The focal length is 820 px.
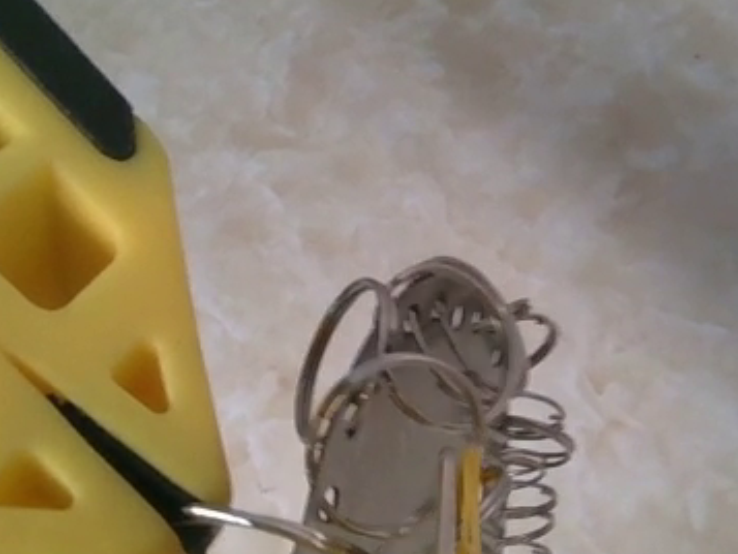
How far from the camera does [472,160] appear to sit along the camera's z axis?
0.42 m

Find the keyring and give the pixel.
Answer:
[428,373]

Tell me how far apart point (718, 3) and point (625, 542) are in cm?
29.6

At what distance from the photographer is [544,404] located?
13.89 inches

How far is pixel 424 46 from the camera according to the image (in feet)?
1.52

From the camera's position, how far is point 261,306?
40.8cm

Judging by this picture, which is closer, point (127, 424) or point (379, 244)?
point (127, 424)

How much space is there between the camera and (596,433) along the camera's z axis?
0.34 meters

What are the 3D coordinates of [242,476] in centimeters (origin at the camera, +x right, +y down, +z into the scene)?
(-5.6, 9.0, 36.8)

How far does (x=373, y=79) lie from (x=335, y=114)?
30 mm

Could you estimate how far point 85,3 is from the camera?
54.2 cm

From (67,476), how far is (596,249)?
0.34m

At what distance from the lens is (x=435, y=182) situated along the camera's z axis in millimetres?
420

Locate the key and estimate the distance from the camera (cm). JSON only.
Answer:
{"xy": [457, 528], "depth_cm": 7.2}

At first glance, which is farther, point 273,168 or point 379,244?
point 273,168

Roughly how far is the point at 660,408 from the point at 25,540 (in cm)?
31.7

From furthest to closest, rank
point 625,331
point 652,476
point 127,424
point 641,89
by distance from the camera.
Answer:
point 641,89
point 625,331
point 652,476
point 127,424

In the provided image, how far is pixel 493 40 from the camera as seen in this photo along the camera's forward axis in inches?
17.97

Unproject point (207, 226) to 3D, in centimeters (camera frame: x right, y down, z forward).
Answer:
(-8.3, -2.6, 43.9)
